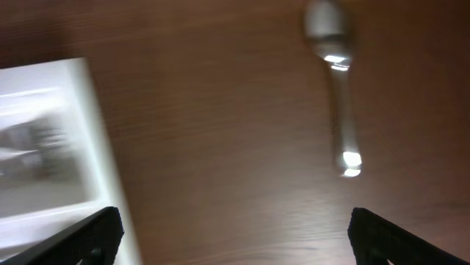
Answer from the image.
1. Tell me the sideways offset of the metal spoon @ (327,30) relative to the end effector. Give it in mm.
95 millimeters to the right.
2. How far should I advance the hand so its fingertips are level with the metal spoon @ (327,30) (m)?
0.192 meters.
